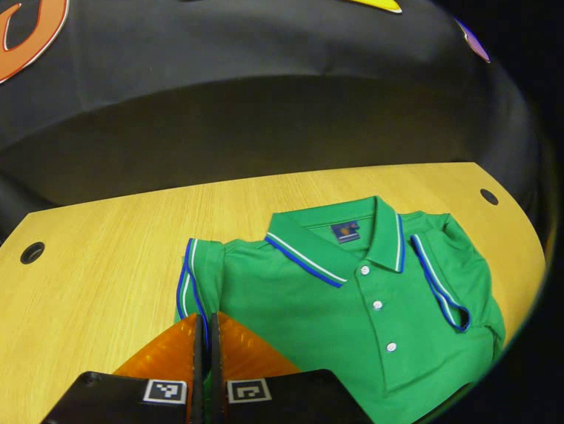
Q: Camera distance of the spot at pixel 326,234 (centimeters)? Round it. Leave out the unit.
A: 26
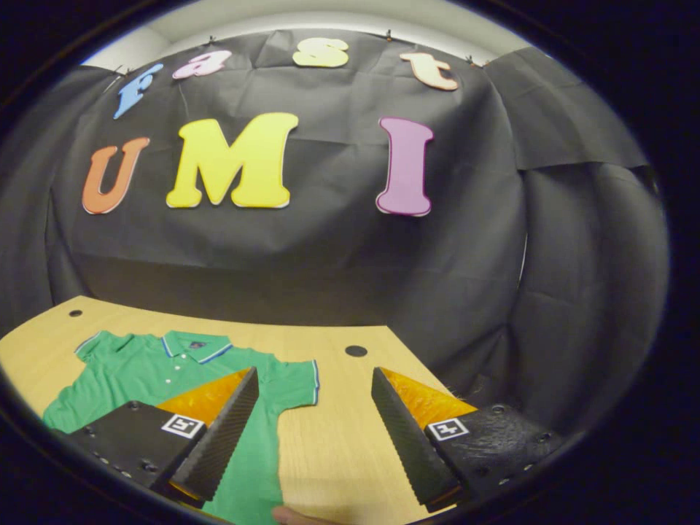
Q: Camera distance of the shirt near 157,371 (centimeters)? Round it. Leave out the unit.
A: 28
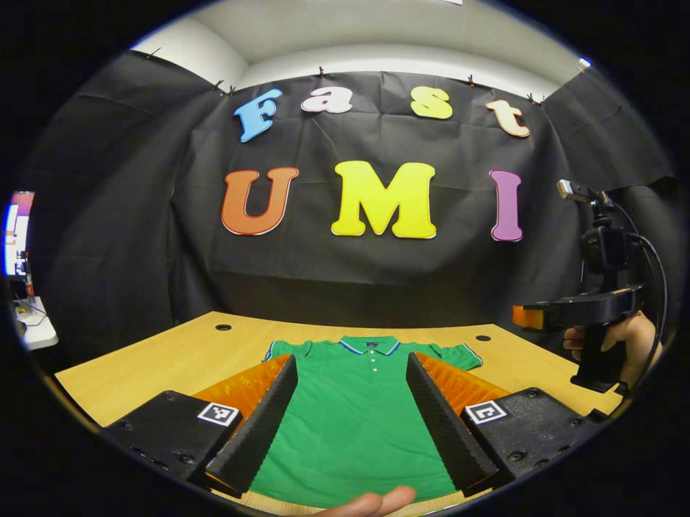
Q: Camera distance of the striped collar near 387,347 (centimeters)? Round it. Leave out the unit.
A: 53
